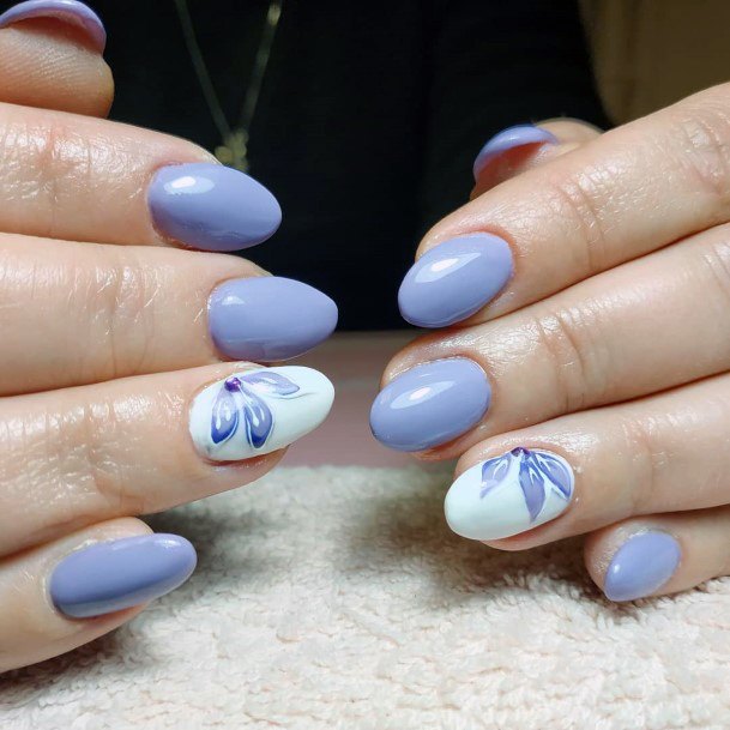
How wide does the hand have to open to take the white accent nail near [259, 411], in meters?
0.010
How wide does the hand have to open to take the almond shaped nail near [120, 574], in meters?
0.008
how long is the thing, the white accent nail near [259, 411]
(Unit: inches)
0.7
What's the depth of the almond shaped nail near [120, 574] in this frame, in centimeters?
12.3
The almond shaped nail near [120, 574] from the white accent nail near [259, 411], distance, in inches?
0.9
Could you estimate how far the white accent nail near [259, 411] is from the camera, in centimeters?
12.9
